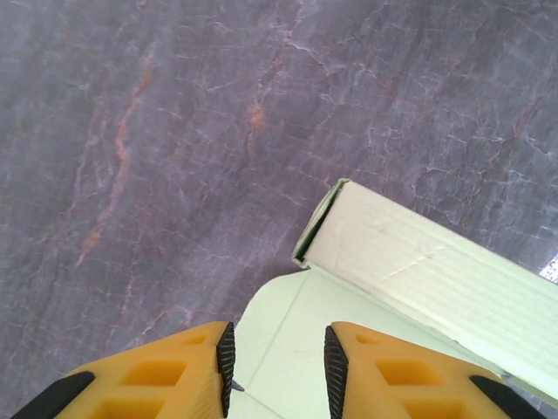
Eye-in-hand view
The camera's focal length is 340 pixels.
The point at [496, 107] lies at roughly 230 mm from the camera.
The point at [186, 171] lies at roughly 264 mm from the camera.
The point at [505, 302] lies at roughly 129 mm from the camera.
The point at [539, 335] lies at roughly 125 mm from the camera.
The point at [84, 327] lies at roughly 270 mm from the camera.
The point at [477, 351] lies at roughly 126 mm from the camera.
